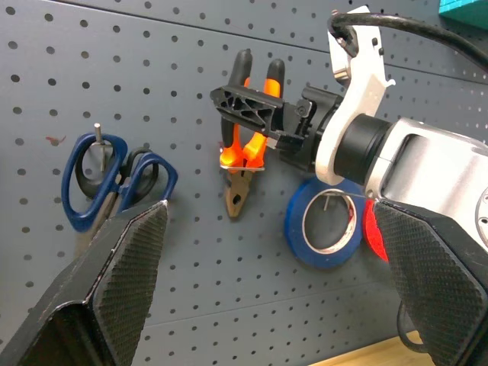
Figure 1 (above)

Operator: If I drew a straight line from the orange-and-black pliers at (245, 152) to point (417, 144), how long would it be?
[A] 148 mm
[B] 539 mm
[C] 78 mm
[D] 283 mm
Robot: [A]
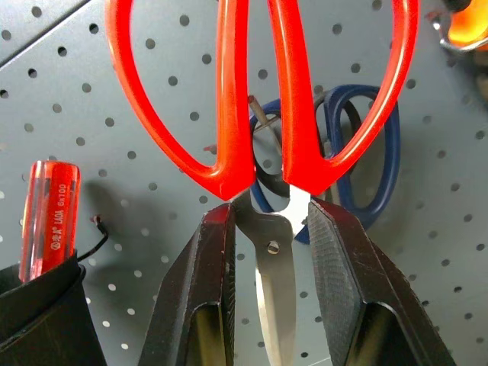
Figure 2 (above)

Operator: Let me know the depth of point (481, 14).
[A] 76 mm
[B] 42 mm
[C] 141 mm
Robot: [C]
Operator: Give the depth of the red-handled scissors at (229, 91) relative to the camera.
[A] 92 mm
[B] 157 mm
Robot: [A]
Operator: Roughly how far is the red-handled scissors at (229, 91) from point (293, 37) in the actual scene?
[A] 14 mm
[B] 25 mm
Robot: [B]
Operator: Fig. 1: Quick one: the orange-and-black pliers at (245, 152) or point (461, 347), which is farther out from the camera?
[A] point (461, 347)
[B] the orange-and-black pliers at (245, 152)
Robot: [B]
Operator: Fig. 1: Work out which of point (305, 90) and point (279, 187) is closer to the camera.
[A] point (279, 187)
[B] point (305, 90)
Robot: [B]
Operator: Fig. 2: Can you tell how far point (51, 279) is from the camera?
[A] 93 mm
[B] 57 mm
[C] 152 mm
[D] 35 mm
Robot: [C]
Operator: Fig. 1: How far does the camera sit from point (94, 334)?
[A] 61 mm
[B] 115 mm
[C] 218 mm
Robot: [A]
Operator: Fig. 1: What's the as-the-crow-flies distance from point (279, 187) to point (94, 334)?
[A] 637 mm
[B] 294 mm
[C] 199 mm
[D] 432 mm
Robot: [B]
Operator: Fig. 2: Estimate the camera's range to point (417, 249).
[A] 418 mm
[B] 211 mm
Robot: [B]
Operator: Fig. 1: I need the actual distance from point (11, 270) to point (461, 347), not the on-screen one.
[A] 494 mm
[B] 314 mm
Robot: [B]
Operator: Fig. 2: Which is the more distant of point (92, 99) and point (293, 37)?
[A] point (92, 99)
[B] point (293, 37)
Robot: [A]
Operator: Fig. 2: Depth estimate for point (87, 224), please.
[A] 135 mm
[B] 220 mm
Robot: [B]
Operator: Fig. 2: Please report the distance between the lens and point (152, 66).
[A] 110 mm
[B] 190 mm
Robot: [B]
